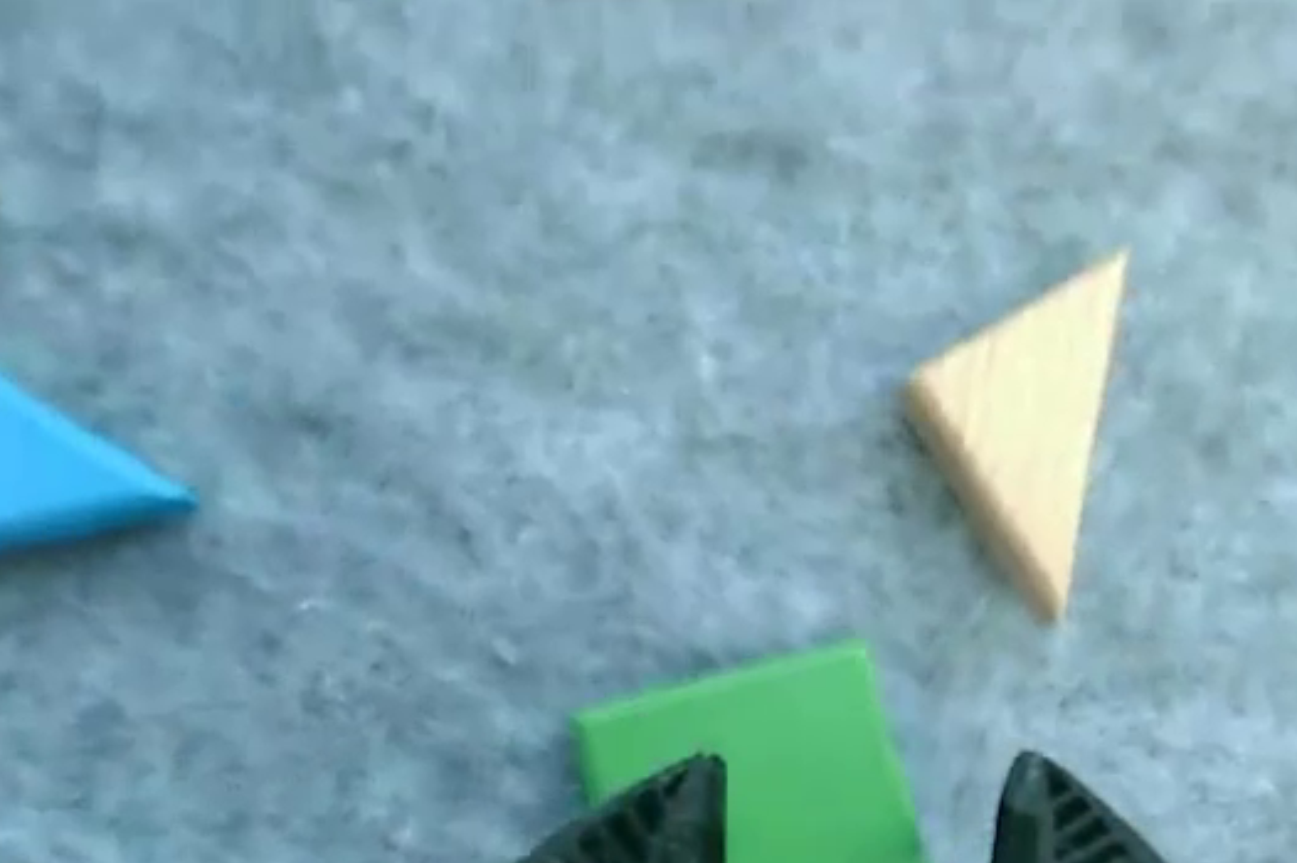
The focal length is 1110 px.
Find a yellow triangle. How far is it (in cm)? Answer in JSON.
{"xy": [1004, 408], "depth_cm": 13.4}
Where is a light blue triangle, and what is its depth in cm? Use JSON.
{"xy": [57, 482], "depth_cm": 11.7}
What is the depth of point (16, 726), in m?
0.122
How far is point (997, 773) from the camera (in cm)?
13.9
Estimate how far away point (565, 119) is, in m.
0.140
